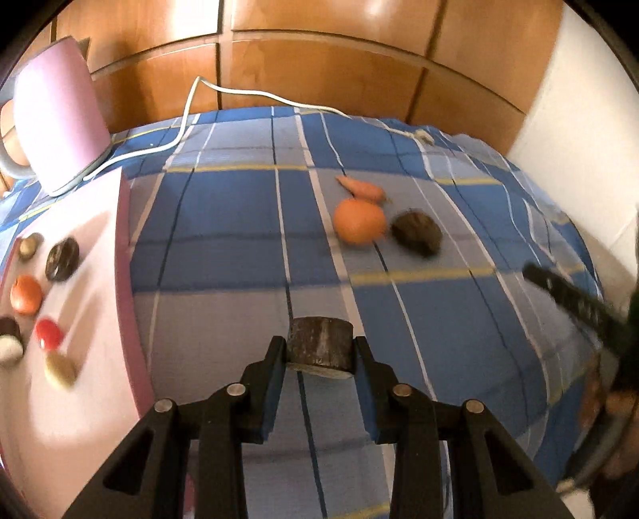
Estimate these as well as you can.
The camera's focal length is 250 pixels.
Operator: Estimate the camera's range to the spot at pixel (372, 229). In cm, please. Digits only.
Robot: 17.6
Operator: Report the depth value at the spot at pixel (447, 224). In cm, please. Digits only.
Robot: 23.8
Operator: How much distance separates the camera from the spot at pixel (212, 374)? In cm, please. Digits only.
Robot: 12.2
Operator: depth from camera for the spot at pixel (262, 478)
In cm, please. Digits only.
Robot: 9.2
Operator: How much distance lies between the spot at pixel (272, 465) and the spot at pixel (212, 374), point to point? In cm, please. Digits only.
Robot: 6.1
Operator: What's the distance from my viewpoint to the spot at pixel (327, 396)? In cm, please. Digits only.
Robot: 12.5
